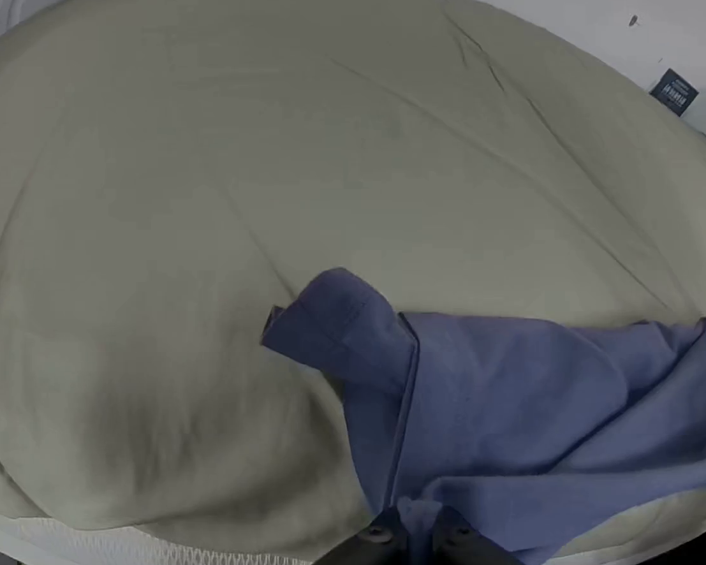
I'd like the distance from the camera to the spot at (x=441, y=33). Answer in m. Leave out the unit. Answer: 0.431
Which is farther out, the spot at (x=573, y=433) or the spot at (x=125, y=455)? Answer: spot at (x=573, y=433)
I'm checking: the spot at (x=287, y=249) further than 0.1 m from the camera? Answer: Yep.
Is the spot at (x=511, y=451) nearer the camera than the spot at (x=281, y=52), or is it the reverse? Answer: spot at (x=511, y=451)
